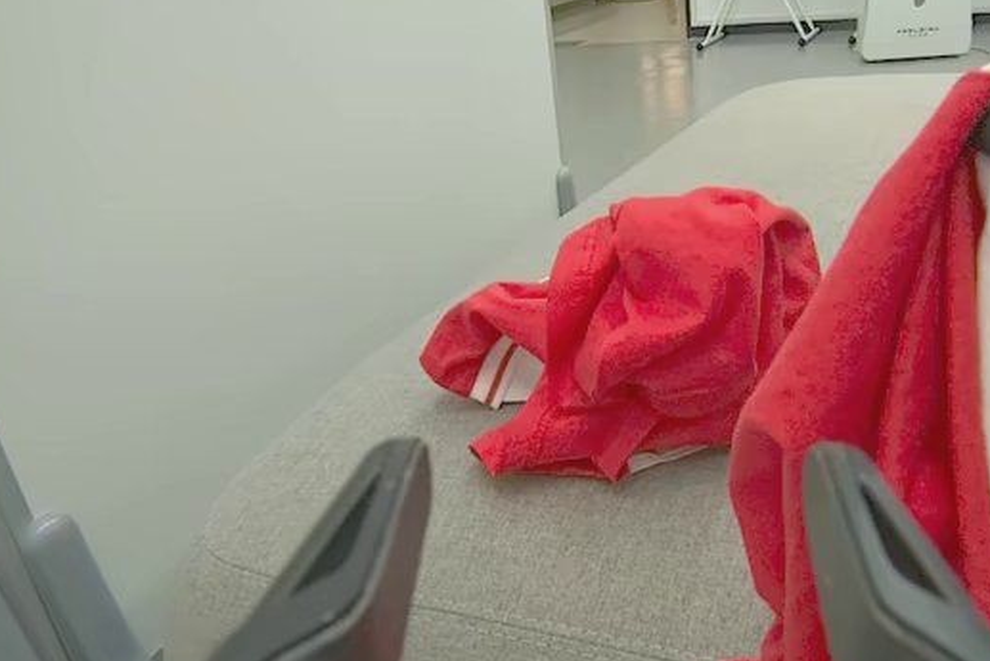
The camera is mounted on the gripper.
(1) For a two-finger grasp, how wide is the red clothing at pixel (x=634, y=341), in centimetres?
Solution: Something like 10.1 cm.
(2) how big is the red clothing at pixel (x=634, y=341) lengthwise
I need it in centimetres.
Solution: Around 16.5 cm long.
